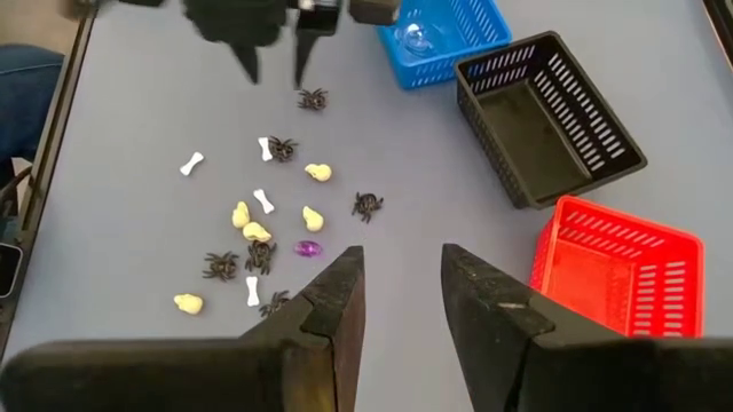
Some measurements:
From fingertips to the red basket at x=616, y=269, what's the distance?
313 mm.

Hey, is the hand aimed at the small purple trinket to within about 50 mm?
No.

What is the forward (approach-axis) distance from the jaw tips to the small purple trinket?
203 mm.

